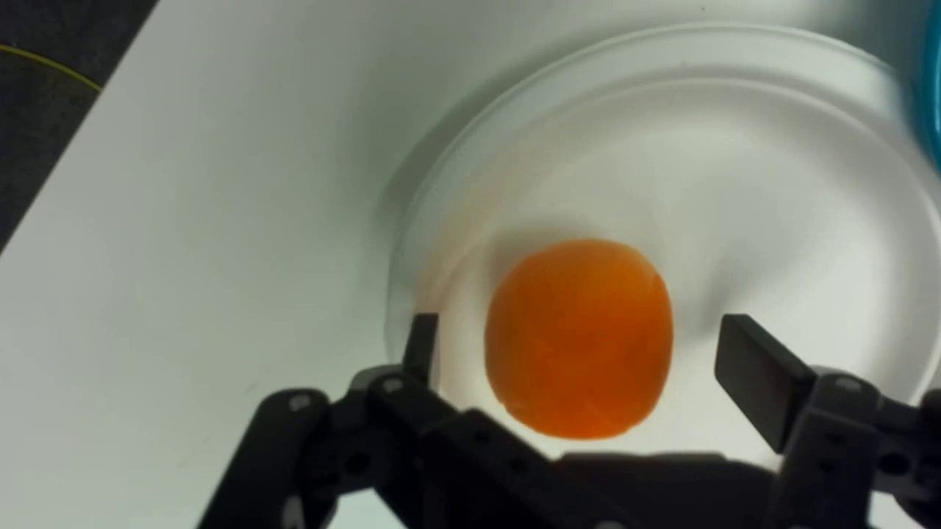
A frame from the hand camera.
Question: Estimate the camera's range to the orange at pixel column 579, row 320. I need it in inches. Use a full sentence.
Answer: The camera sees the orange at pixel column 579, row 320 at a depth of 5.4 in.

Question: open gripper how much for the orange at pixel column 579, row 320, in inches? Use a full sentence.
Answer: Width-wise, the orange at pixel column 579, row 320 comes in at 2.0 in.

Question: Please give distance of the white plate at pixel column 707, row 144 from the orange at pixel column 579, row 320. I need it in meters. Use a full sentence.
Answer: Going straight from the white plate at pixel column 707, row 144 to the orange at pixel column 579, row 320 covers 0.064 m.

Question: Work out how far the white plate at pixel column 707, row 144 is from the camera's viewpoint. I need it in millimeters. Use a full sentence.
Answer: Relative to the camera, the white plate at pixel column 707, row 144 sits at a depth of 152 mm.

